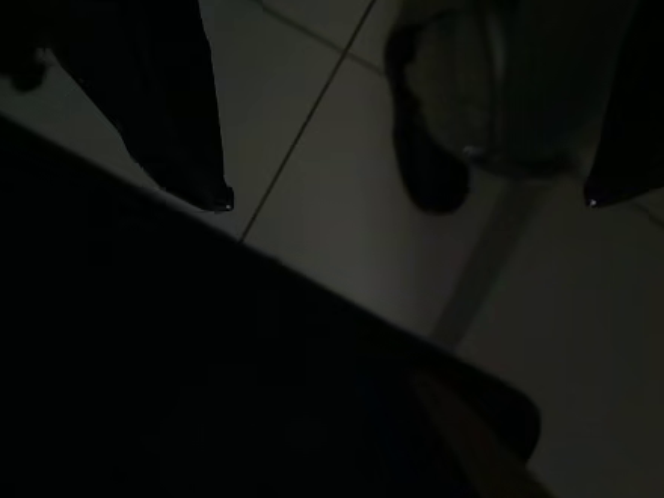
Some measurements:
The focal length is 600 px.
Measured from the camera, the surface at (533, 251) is 0.621 m away.
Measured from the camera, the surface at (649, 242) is 0.614 m away.
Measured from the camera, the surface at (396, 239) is 0.630 m away.
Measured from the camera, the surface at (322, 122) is 0.631 m away.
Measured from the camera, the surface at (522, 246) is 0.622 m away.
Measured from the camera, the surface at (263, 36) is 0.639 m away.
